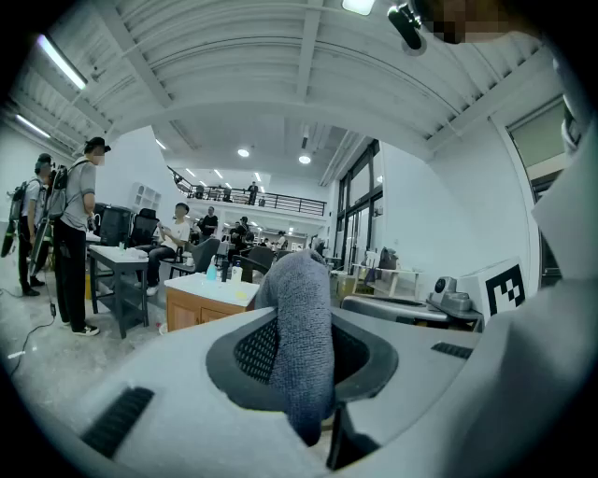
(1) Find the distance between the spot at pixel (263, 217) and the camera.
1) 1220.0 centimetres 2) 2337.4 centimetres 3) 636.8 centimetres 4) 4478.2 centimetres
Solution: 3
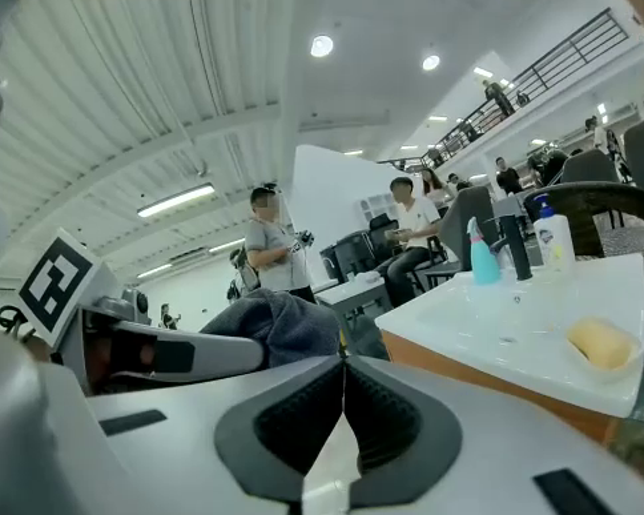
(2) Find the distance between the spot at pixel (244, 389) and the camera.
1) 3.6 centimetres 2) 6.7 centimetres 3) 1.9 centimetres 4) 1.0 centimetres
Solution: 2
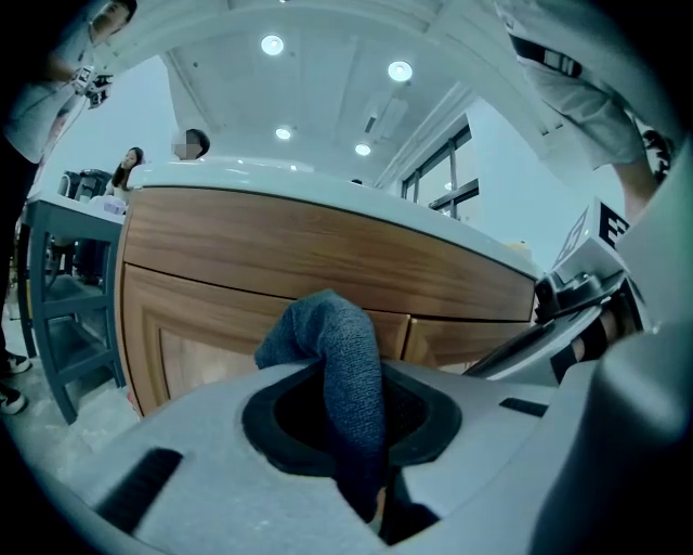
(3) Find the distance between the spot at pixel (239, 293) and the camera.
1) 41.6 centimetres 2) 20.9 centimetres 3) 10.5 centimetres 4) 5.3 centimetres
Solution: 3
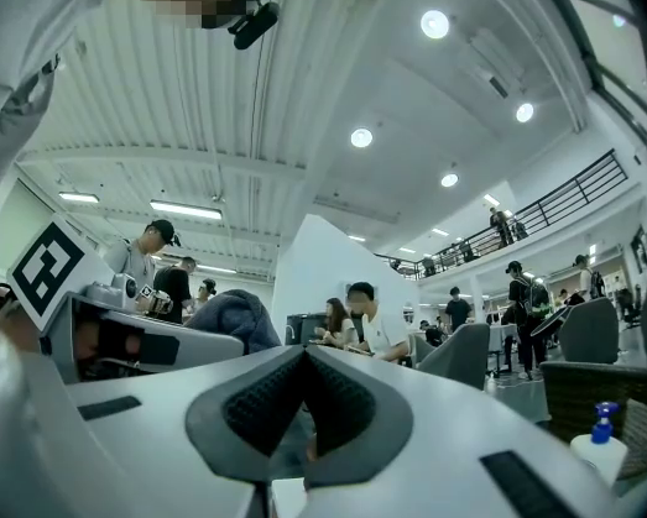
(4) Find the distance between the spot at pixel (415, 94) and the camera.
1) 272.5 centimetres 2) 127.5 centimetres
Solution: 1
